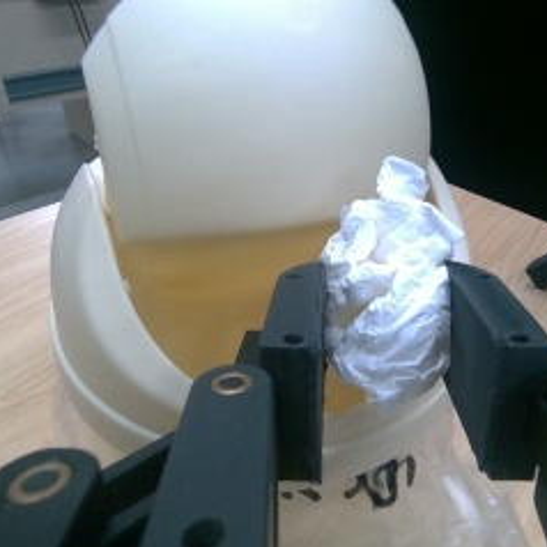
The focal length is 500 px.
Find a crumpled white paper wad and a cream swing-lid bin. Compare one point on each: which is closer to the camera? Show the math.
Crumpled white paper wad: pixel (389, 293), depth ≈ 9.3 cm
Cream swing-lid bin: pixel (224, 173), depth ≈ 11.8 cm
Depths: 9.3 < 11.8
Answer: crumpled white paper wad
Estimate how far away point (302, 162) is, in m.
0.123
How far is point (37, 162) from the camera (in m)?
1.701
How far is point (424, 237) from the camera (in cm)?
9.9
